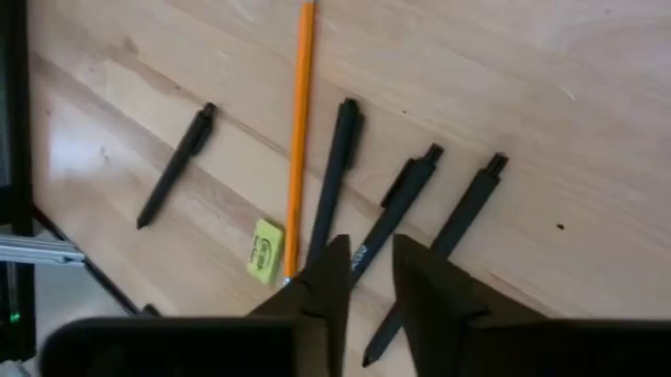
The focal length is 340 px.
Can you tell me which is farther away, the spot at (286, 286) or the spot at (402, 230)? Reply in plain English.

The spot at (402, 230), it's more distant.

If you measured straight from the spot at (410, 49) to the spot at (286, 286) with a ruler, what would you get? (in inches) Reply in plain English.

About 5.0 inches.

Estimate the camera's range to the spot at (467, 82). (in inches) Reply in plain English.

It's about 5.7 inches away.

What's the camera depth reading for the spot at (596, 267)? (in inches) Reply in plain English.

The depth is 5.4 inches.

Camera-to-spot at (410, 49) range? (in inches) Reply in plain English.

That's 6.1 inches.

